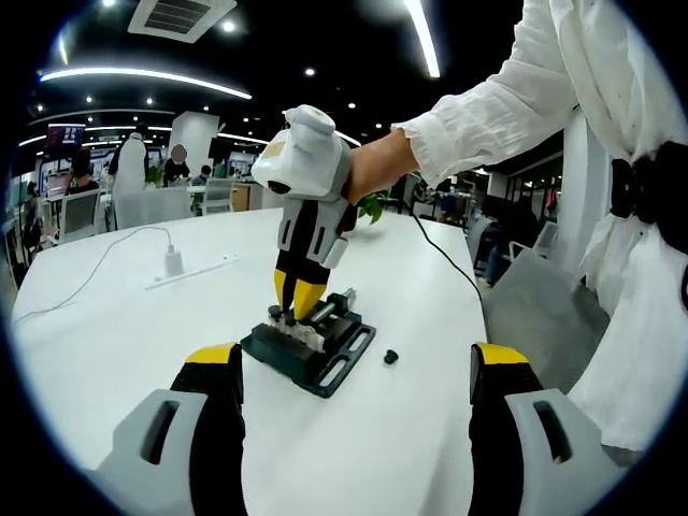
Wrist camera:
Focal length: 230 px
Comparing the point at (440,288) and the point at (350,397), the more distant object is the point at (440,288).
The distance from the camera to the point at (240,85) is 337 centimeters.
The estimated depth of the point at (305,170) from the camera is 17 centimeters.
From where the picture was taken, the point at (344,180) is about 20 centimeters away.
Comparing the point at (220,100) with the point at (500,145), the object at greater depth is the point at (220,100).
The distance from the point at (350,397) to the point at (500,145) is 32 centimeters.
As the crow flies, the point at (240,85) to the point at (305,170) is 521 centimeters.
